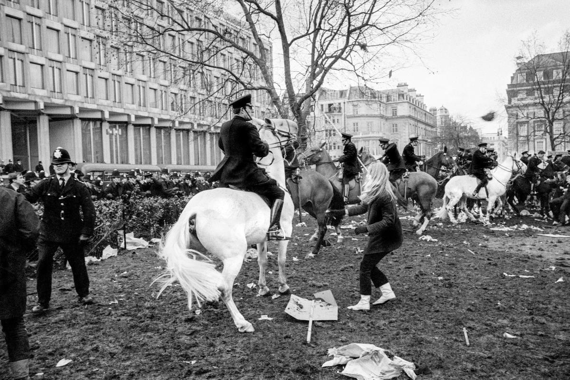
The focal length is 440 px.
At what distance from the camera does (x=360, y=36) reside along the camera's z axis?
17.1 meters

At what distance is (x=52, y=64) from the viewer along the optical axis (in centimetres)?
3712

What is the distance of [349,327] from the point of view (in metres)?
5.43

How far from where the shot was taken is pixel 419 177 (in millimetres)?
13578

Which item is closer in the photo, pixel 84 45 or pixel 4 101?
pixel 4 101

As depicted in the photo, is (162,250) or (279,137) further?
(279,137)

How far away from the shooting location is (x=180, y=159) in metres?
55.2

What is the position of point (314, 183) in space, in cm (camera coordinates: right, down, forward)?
(72, -16, 1069)

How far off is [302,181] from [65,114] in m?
33.7

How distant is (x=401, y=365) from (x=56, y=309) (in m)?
4.96

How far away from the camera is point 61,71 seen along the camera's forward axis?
37.9 m

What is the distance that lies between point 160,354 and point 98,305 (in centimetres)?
236

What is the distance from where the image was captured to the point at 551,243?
11.4 m

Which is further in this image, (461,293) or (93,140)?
(93,140)

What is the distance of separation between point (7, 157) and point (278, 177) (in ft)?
108

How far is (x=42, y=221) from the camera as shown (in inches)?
250

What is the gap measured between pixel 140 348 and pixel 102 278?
3921 millimetres

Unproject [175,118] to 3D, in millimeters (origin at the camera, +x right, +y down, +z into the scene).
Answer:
(-3967, -2573, 15984)

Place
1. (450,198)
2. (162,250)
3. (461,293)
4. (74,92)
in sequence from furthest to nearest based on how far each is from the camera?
(74,92) → (450,198) → (461,293) → (162,250)

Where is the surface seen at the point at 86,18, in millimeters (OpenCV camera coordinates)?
(-18176, -15738, 40438)

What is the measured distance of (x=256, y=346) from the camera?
16.0 ft

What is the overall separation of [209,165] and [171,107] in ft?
35.2

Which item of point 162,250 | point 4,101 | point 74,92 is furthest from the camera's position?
point 74,92
